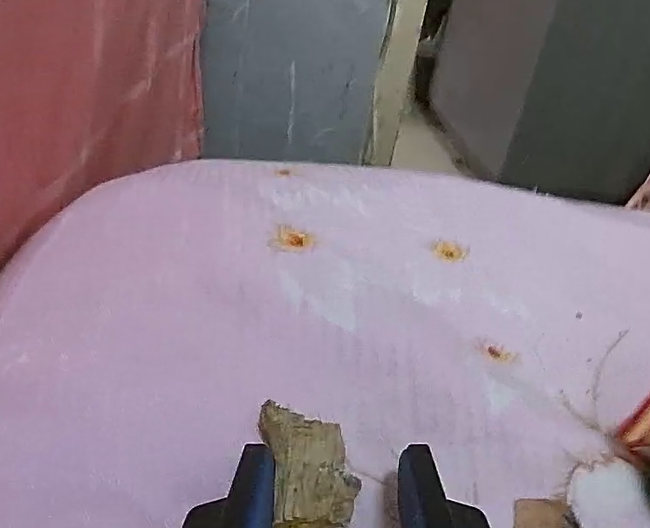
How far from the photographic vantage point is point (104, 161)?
0.908 feet

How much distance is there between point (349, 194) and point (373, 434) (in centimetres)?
11.2

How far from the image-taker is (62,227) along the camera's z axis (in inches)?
7.28

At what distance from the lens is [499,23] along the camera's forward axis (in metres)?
1.088

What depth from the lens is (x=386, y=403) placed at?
0.451ft

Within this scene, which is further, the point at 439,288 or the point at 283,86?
the point at 283,86

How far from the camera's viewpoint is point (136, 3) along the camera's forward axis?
0.261 meters

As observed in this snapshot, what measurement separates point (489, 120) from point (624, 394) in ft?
3.640

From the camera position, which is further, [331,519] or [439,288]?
[439,288]

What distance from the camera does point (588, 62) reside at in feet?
3.137

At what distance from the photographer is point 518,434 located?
0.447ft

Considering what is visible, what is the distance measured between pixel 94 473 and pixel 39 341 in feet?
0.162

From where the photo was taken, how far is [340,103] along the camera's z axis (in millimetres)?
629

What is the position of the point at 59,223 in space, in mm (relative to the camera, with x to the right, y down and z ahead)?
(-101, -17, 188)

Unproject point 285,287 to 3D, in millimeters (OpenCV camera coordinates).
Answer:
(-12, 7, 161)

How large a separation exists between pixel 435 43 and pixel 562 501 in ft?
4.959

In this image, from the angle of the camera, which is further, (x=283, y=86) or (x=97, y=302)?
(x=283, y=86)

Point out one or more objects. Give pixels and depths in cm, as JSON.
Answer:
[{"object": "brownish paper scrap", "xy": [308, 479], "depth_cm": 11.1}]
